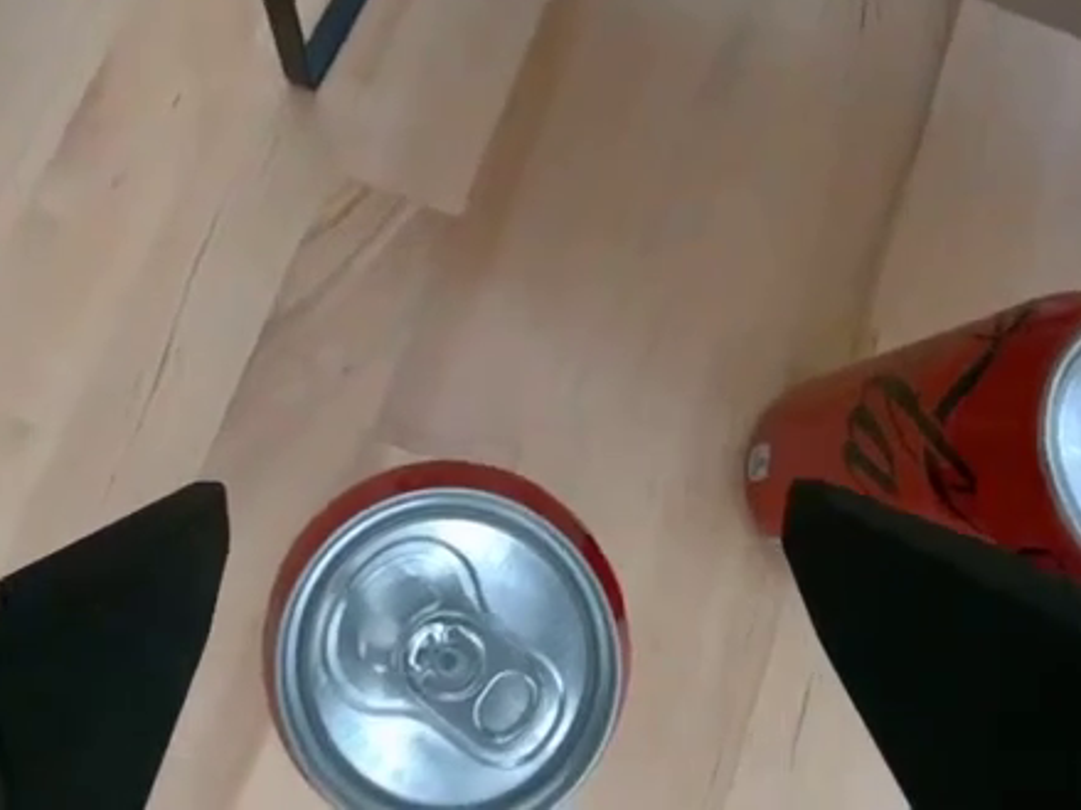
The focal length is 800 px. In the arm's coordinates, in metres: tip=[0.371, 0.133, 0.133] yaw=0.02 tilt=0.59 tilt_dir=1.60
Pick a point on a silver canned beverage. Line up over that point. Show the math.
Silver canned beverage: pixel (449, 651)
Spot straight below the gripper: (502, 512)
Gap right in the image ≈ -0.008 m
Gap up in the image ≈ -0.021 m
Image right, in the arm's axes = (cos(yaw), sin(yaw)) = (cos(0.02), sin(0.02)) = (1.000, 0.020)
Image up, in the arm's axes = (-sin(yaw), cos(yaw)) = (-0.020, 1.000)
Move = gap right * image right + gap up * image up = -0.008 * (1.000, 0.020) + (-0.021) * (-0.020, 1.000) = (-0.008, -0.021) m
Target = tip + move = (0.371, 0.133) + (-0.008, -0.021) = (0.363, 0.112) m
Distance to move = sqrt((-0.008)^2 + (-0.021)^2) = 0.022 m
Lined up already (within 0.02 m)? 0.022 >= 0.02, so no
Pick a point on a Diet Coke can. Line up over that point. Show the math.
Diet Coke can: pixel (1032, 429)
Spot straight below the gripper: (502, 512)
Gap right in the image ≈ 0.090 m
Gap up in the image ≈ 0.014 m
Image right, in the arm's axes = (cos(yaw), sin(yaw)) = (cos(0.02), sin(0.02)) = (1.000, 0.020)
Image up, in the arm's axes = (-sin(yaw), cos(yaw)) = (-0.020, 1.000)
Move = gap right * image right + gap up * image up = 0.090 * (1.000, 0.020) + 0.014 * (-0.020, 1.000) = (0.090, 0.016) m
Target = tip + move = (0.371, 0.133) + (0.090, 0.016) = (0.461, 0.149) m
Distance to move = sqrt(0.090^2 + 0.016^2) = 0.091 m
Lined up already (within 0.02 m)? 0.091 >= 0.02, so no
